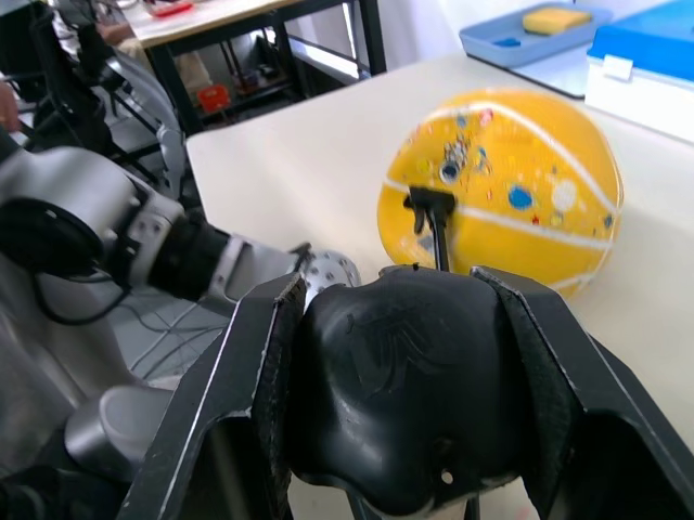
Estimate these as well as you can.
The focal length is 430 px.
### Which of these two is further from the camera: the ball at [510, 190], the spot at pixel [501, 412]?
the ball at [510, 190]

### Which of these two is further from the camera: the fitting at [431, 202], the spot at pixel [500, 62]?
the spot at pixel [500, 62]

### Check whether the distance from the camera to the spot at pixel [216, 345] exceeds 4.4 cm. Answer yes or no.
yes

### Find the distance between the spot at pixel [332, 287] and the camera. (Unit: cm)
9 cm

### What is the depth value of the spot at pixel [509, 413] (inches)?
3 in

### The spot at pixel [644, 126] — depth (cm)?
51 cm

